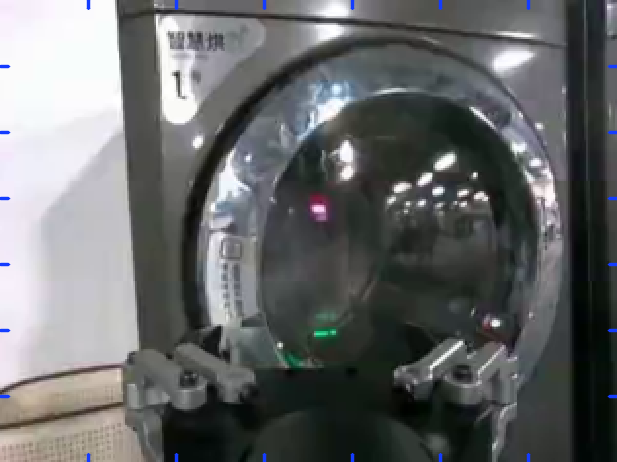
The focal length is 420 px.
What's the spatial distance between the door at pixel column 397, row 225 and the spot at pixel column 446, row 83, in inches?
8.5 inches
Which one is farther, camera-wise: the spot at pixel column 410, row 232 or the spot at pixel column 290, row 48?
the spot at pixel column 410, row 232
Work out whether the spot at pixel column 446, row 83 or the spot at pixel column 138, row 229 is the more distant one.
the spot at pixel column 446, row 83
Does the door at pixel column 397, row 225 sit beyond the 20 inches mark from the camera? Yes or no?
yes
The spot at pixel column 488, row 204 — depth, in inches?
26.0 inches
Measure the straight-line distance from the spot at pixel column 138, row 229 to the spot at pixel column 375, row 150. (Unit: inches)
13.7 inches
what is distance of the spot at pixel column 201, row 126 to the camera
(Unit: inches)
19.9 inches
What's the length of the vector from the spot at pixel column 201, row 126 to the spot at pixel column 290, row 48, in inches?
6.3 inches
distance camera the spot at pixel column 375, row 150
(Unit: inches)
24.3 inches
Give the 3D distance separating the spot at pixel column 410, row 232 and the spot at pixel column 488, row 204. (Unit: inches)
5.3 inches
